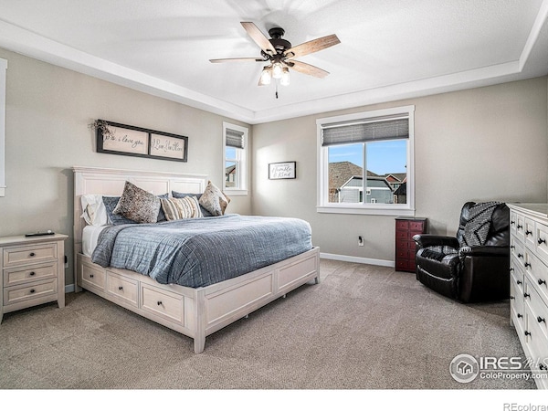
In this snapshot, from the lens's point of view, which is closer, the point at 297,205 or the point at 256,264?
the point at 256,264

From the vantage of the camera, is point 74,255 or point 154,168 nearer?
point 74,255

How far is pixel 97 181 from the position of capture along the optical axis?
11.6ft

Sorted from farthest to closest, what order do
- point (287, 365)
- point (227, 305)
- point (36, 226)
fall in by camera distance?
point (36, 226) → point (227, 305) → point (287, 365)

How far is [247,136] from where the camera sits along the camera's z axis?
6.02 m

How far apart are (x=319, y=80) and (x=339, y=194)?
200 centimetres

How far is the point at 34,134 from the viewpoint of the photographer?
3.08 m

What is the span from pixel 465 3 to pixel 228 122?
13.0 ft

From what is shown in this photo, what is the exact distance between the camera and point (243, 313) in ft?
8.40

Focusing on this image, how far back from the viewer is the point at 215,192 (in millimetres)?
4264

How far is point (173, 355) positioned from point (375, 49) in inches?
138

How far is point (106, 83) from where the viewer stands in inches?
146

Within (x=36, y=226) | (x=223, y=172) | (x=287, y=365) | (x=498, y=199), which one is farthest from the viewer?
(x=223, y=172)

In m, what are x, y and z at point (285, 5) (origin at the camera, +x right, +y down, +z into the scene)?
(0.10, -1.69, 2.48)

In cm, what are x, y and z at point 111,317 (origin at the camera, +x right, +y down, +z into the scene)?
(-150, 104, 269)

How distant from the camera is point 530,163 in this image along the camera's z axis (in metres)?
3.69

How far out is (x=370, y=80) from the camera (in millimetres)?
4155

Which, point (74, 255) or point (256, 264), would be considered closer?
point (256, 264)

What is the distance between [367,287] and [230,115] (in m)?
3.74

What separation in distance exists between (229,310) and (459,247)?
2.90 metres

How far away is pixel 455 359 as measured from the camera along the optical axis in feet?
6.75

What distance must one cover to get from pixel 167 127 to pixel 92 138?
3.72 ft

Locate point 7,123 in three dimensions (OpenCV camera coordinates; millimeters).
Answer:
(-2671, -819, 2893)
